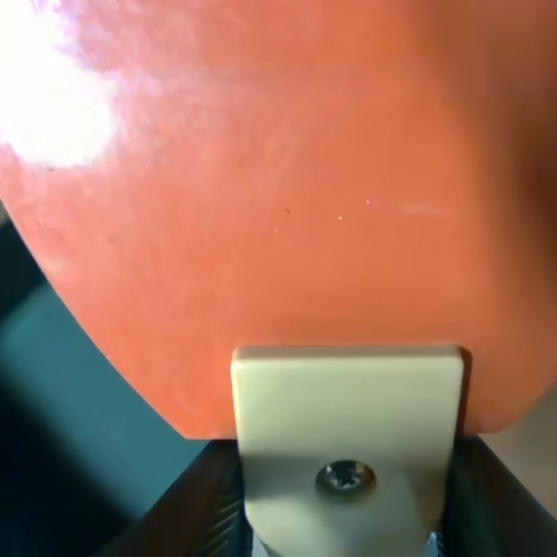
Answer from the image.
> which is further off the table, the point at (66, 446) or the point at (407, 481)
The point at (407, 481) is higher.
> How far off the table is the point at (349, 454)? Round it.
It's 0.28 metres up.
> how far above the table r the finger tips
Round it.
I'd estimate 0.26 metres.
